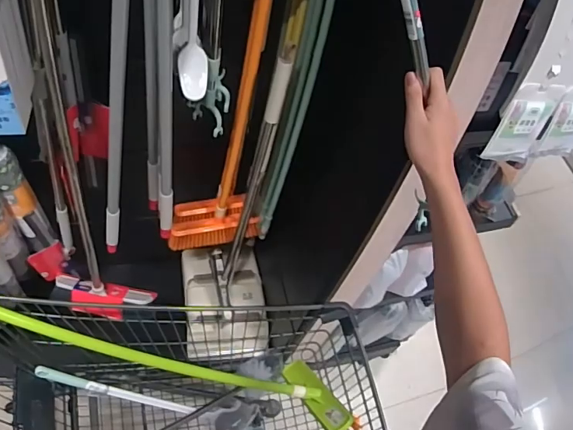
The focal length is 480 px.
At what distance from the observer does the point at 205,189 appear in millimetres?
1317

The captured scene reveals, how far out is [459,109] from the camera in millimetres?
657

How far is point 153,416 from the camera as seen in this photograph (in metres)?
1.05

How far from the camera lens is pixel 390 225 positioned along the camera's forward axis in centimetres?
89.6

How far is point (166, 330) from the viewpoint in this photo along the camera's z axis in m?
1.67

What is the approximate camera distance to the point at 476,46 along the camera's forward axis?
583mm

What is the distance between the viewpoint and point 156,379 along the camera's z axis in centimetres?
114.6

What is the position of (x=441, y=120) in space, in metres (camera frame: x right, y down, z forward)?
(0.192, -0.103, 0.552)

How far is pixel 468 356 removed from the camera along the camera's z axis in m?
0.48

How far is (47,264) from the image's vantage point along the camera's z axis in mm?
1150
